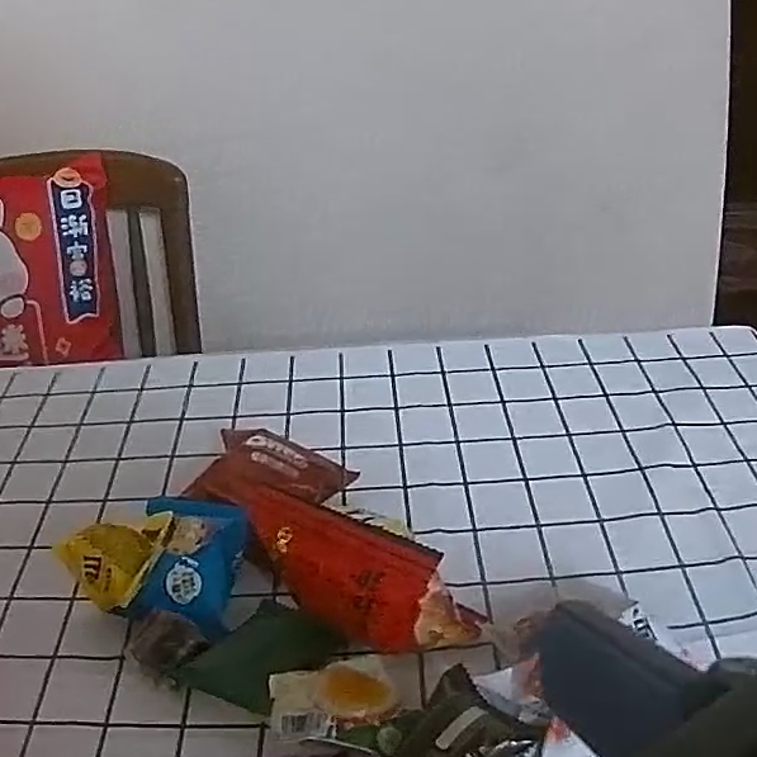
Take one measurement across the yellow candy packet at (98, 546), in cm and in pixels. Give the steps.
Physical size ≈ 4.2 cm
Edges: (73, 533), (145, 571)
Size in the image = sqrt((145 - 73)^2 + (571 - 533)^2) = 81 px
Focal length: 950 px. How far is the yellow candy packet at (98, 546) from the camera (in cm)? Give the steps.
Distance from the camera = focal length * physical size / size in the image = 950 * 4.2 / 81 = 49.3 cm
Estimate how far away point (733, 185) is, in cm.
278.2
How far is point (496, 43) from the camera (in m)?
1.206
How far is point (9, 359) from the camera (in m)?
1.241
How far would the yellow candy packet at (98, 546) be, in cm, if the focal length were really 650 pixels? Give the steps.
Distance from the camera = focal length * physical size / size in the image = 650 * 4.2 / 81 = 33.7 cm
